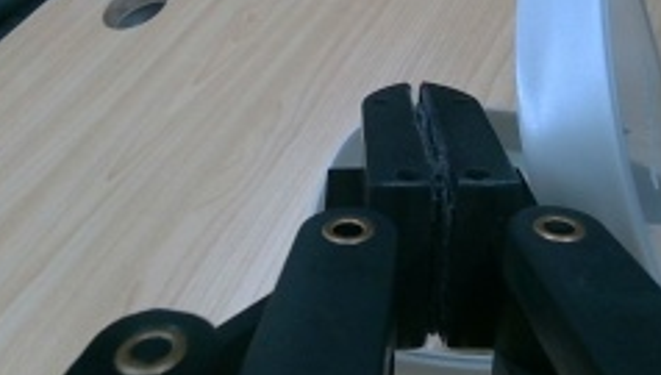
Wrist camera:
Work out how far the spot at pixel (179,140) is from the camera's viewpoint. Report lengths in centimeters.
Its depth is about 35 cm.

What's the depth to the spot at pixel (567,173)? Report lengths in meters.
Around 0.09 m.

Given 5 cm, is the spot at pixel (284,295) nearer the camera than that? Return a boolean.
False

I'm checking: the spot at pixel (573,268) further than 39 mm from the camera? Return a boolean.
True

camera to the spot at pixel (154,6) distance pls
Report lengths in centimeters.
About 43 cm from the camera.

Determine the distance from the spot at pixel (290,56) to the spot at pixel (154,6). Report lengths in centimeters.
Looks like 13 cm.

